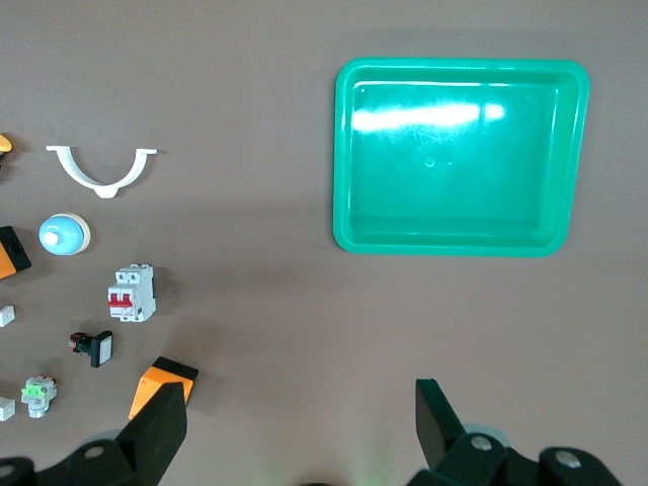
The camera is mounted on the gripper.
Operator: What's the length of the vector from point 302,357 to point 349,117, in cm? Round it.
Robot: About 38 cm, straight-line.
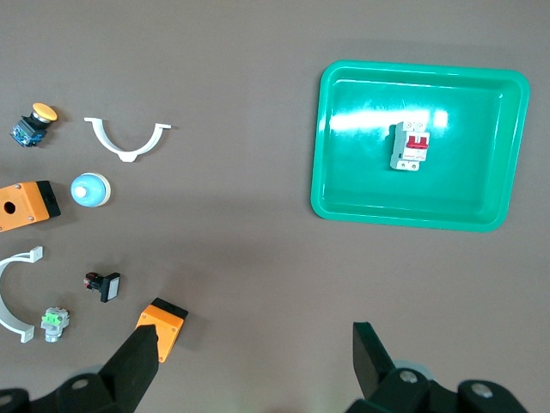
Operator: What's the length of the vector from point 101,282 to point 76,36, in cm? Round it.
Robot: About 45 cm, straight-line.
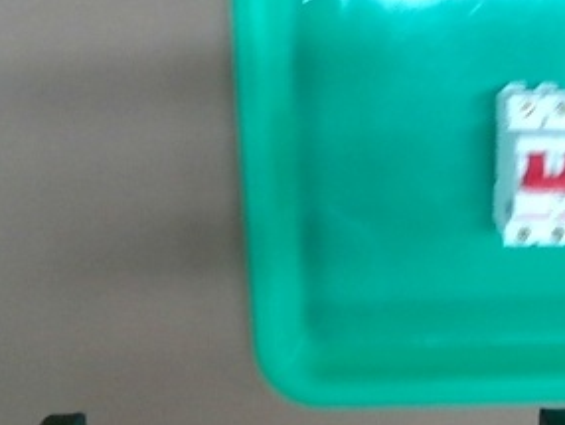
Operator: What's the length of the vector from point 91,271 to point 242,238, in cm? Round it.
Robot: About 9 cm, straight-line.
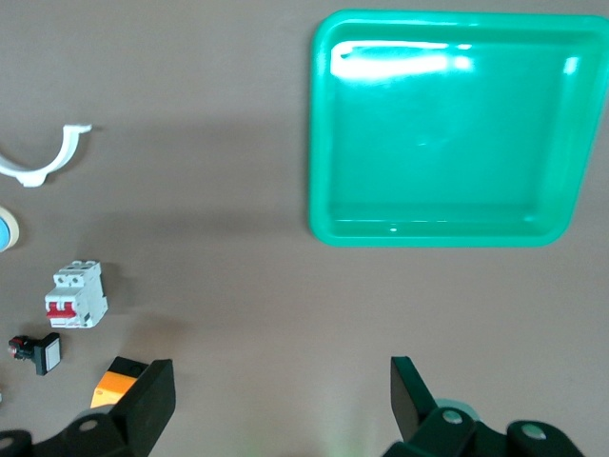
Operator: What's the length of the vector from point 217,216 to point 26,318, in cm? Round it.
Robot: About 32 cm, straight-line.
